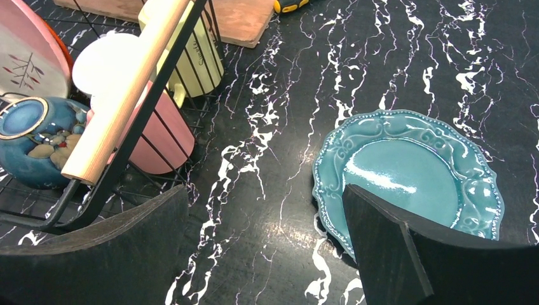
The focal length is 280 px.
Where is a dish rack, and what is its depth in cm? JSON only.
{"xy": [113, 180], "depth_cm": 20.2}
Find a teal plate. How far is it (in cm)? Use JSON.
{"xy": [395, 152], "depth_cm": 34.6}
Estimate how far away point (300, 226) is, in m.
0.323
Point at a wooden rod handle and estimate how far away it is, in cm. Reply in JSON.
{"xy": [88, 158], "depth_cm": 15.5}
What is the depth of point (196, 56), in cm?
33.5
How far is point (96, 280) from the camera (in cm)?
6.9
